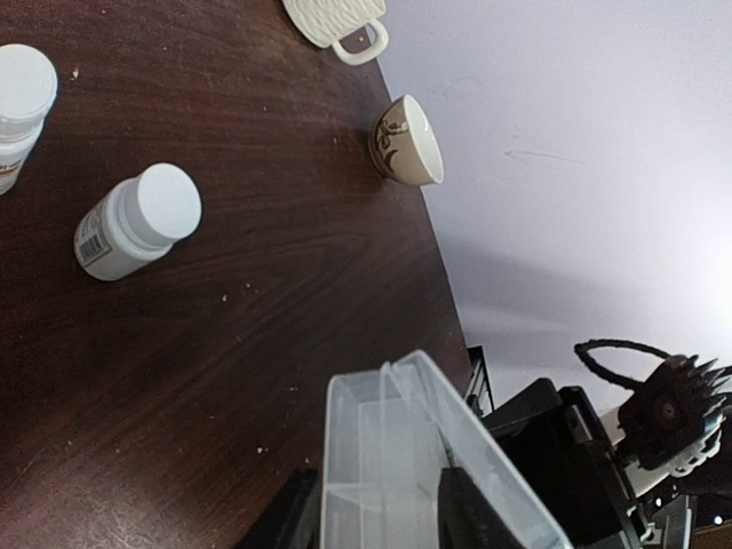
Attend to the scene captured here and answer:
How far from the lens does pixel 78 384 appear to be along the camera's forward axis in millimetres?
122

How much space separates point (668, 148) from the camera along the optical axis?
48.4 centimetres

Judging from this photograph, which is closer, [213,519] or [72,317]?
[72,317]

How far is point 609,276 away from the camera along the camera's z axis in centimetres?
57.7

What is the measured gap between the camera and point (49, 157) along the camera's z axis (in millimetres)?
122

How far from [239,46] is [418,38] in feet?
1.505

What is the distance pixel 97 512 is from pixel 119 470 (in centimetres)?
2.2

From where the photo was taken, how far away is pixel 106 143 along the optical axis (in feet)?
0.494

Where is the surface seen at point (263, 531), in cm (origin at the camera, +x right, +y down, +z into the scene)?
(-2.2, 4.8, 6.3)

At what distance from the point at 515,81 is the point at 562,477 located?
1.987 feet

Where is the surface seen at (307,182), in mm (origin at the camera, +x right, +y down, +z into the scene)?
(-58, -87, 311)

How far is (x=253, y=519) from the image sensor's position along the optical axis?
0.182 m

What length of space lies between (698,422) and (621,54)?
0.641 metres

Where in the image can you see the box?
(394, 456)

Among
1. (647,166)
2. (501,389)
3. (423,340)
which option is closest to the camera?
(423,340)

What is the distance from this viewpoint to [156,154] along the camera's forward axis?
17.9 cm

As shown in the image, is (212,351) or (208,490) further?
(212,351)

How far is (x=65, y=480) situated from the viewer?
104mm
